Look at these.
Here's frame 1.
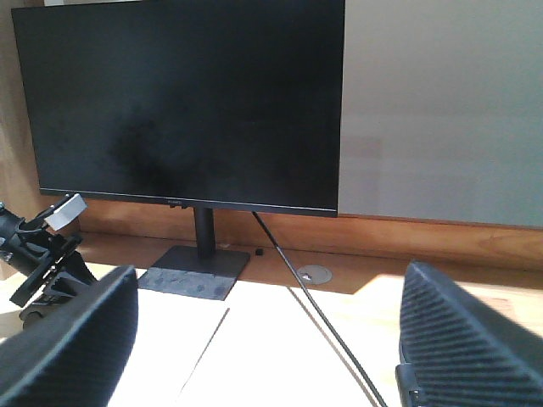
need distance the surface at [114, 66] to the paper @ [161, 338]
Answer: Measured point to point, the surface at [114, 66] and the paper @ [161, 338] are 41.7 cm apart.
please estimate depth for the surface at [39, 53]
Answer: The z-distance from the camera to the surface at [39, 53] is 68.7 cm.
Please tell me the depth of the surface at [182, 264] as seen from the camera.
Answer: The surface at [182, 264] sits 80.6 cm from the camera.
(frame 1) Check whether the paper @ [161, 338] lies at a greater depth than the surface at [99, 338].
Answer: Yes
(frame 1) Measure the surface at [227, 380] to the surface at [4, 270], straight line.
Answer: distance from the surface at [227, 380] to the surface at [4, 270] is roughly 52.0 cm
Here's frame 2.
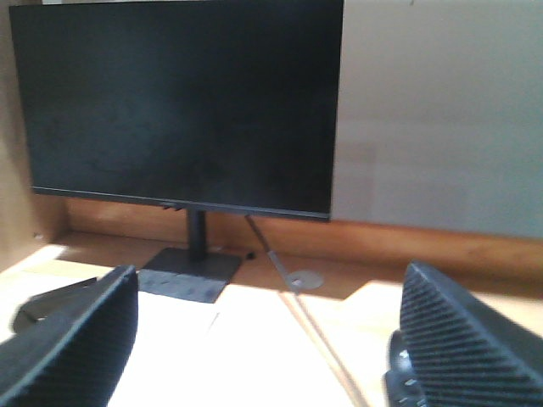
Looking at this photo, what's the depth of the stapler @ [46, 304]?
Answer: Seen from the camera, the stapler @ [46, 304] lies at a depth of 60.3 cm.
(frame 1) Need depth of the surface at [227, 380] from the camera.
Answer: The depth of the surface at [227, 380] is 53.0 cm.
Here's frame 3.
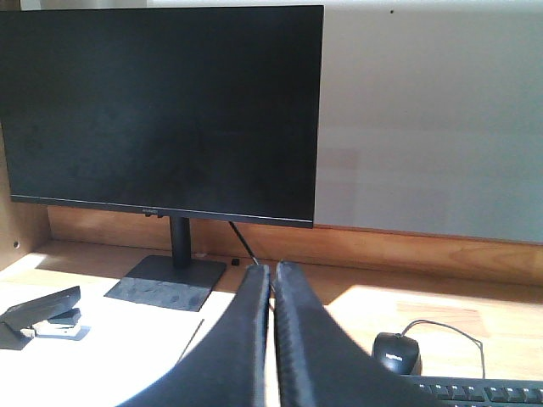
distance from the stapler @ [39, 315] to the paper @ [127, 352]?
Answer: The paper @ [127, 352] lies at a distance from the stapler @ [39, 315] of about 13.2 cm.
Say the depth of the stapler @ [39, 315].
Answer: The distance from the camera to the stapler @ [39, 315] comes out to 58.6 cm.
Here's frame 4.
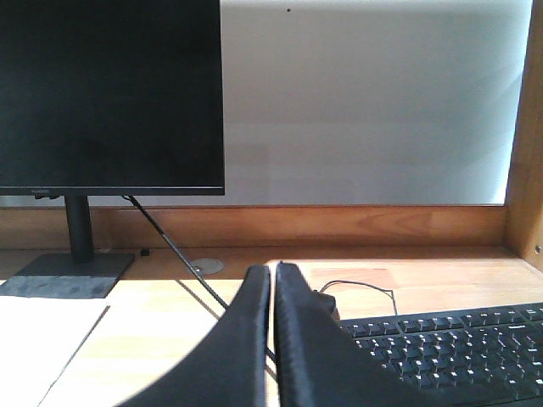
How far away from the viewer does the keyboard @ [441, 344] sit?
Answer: The distance from the camera to the keyboard @ [441, 344] comes out to 46.8 cm.
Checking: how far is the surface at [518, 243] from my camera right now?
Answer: The surface at [518, 243] appears at a camera distance of 77.1 cm.
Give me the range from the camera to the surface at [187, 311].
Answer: In this image, the depth of the surface at [187, 311] is roughly 59.1 cm.
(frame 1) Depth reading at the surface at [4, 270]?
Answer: In camera coordinates, the surface at [4, 270] has a depth of 78.7 cm.
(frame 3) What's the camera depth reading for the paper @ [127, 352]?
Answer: From where the picture was taken, the paper @ [127, 352] is about 58.5 cm away.
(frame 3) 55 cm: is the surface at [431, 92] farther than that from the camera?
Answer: Yes
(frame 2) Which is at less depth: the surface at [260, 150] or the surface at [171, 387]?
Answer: Out of the surface at [260, 150] and the surface at [171, 387], closest to the camera is the surface at [171, 387].
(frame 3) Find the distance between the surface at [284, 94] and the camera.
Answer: Seen from the camera, the surface at [284, 94] lies at a depth of 58.9 cm.
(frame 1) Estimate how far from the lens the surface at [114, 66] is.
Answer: The surface at [114, 66] appears at a camera distance of 65.7 cm.
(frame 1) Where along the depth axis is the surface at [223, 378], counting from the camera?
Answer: The camera is separated from the surface at [223, 378] by 53.3 cm.
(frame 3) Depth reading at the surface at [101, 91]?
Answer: The surface at [101, 91] appears at a camera distance of 65.1 cm.
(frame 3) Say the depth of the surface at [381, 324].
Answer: Looking through the camera, the surface at [381, 324] is about 65.5 cm away.
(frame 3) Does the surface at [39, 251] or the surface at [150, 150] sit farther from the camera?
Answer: Depth comparison of the surface at [39, 251] and the surface at [150, 150]: the farther is the surface at [39, 251].
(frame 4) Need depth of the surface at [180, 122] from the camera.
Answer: The surface at [180, 122] is at a depth of 59.2 cm.
